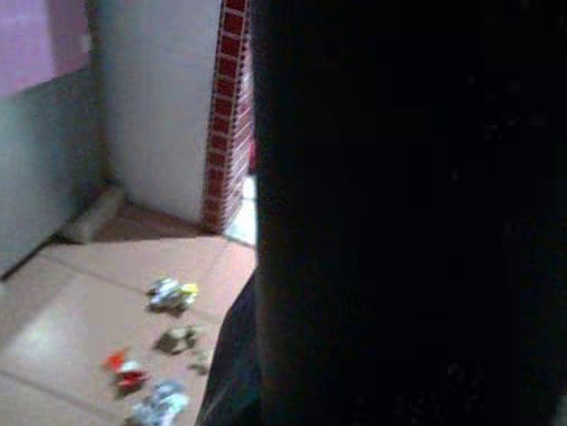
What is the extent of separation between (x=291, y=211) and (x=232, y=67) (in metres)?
0.992

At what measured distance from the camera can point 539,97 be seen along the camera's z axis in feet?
0.163

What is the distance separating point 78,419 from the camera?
83.9 centimetres

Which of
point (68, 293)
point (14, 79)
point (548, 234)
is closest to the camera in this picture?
point (548, 234)

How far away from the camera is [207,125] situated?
1.099m

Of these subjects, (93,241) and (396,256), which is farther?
(93,241)

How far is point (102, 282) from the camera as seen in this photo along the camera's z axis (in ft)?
3.509

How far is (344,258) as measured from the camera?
6.1 centimetres

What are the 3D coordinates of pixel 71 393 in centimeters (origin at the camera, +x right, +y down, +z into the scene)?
(-38.7, 32.9, 87.1)

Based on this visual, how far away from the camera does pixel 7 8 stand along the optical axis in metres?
0.765

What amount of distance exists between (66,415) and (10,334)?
0.220m

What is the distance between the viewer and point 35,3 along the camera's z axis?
812mm

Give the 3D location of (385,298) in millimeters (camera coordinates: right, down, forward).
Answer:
(14, 11, 62)

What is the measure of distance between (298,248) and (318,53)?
0.026 meters

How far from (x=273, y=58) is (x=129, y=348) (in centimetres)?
99.4

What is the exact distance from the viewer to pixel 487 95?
1.98 inches

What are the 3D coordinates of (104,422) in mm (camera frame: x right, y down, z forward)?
(-317, 368, 843)

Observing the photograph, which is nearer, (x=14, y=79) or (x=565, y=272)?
(x=565, y=272)

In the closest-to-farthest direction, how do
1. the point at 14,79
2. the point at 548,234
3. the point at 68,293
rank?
the point at 548,234, the point at 14,79, the point at 68,293

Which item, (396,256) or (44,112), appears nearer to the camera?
(396,256)

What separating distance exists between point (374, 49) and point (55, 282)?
1.137 meters

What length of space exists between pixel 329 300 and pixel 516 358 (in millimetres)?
27

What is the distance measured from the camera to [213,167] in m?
1.153
